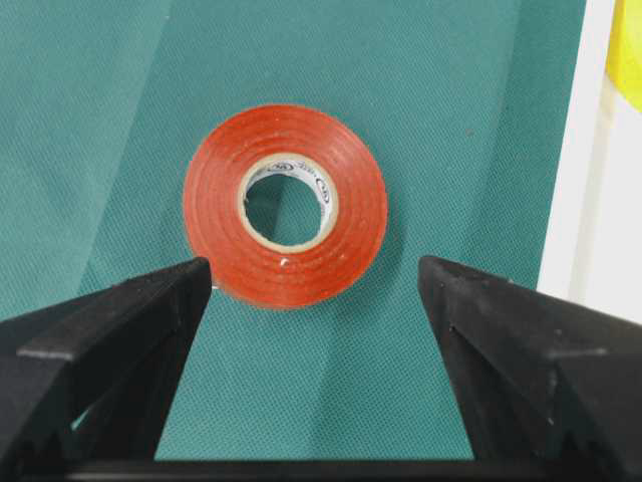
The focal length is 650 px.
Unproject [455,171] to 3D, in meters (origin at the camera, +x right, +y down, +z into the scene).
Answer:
(0.057, -0.033, 0.269)

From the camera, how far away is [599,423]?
7.7 cm

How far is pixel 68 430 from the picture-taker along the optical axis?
0.087 metres

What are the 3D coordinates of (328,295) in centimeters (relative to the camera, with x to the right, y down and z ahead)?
(0.4, 1.6, 23.0)

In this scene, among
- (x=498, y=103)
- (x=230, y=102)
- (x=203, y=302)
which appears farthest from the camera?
(x=498, y=103)

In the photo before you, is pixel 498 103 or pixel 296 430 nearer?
pixel 296 430

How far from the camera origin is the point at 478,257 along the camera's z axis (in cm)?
26.3

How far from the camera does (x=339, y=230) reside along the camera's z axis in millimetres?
235

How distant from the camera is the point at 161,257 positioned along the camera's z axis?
0.239 m

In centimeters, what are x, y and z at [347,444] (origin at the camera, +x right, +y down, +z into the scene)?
(1.1, 7.1, 24.0)

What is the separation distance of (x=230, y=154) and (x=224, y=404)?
0.089 metres

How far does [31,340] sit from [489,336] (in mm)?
72

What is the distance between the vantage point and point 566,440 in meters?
0.083

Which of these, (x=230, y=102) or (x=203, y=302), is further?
(x=230, y=102)

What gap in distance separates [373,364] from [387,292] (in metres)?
0.028

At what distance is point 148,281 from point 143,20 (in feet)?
0.536

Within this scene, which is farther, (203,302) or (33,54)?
(33,54)

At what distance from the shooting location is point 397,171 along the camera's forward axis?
26.4 centimetres

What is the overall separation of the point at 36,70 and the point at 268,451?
0.540 ft

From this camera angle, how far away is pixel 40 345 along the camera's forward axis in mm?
92

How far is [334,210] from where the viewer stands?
0.237 meters

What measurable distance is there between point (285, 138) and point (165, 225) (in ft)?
0.181

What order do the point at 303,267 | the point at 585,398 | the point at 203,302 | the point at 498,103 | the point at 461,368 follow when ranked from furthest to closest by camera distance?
the point at 498,103
the point at 303,267
the point at 203,302
the point at 461,368
the point at 585,398
